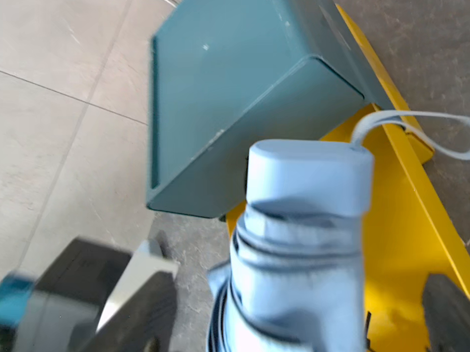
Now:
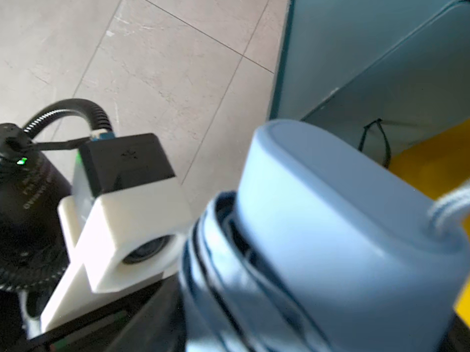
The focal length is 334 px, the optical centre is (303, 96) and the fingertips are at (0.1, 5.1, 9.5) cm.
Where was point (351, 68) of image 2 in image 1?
[232, 111]
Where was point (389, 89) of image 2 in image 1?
[261, 125]
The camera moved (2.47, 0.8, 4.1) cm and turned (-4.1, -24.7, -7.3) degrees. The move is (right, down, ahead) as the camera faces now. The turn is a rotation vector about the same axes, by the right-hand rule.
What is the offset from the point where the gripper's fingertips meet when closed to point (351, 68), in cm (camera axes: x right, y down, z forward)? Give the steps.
Same point in image 1: (232, 111)
Lens distortion: small
With the camera's turn undone = (232, 111) rotated by (4.1, 24.7, 7.3) degrees = (378, 87)
Parallax in x = 378 - 351 = 27 px
Pixels from centre = 378 - 303 = 75 px
Depth = (focal length × move right - pixels from centre × move ahead) / parallax = (334 × 2.47 - 75 × 4.1) / 27 = (824.98 - 307.5) / 27 = 517.48 / 27 = 19.2 cm
Right of the camera = (x - centre x) × depth / focal length = (351 - 303) × 19.2 / 334 = 2.8 cm
Down from the camera = (y - centre y) × depth / focal length = (68 - 96) × 19.2 / 334 = -1.6 cm
From the fingertips = (right, down, depth) - fingertips = (2.8, -1.6, 19.2) - (0.1, 5.1, 9.5) = (2.7, -6.7, 9.7) cm
Would the fingertips close on that exact spot? no
